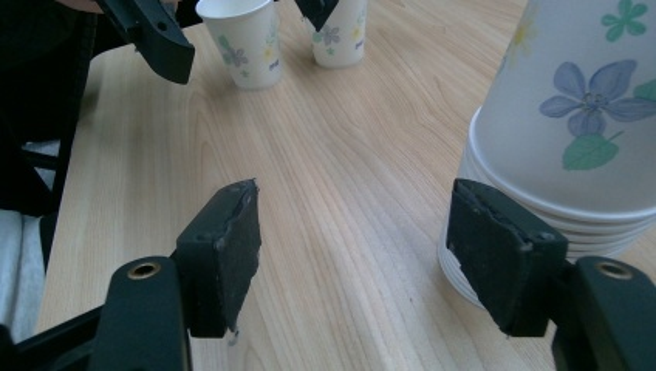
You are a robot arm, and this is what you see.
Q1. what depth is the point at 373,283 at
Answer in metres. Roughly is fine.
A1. Depth: 0.20 m.

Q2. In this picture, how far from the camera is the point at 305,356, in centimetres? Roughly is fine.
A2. Close to 18 cm.

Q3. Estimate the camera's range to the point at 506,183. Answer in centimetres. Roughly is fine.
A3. About 12 cm.

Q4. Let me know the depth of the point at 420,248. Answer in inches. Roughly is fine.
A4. Somewhere near 8 in.

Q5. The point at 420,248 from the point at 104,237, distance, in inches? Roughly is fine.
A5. Around 9 in.

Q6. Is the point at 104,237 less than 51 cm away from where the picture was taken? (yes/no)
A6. Yes.

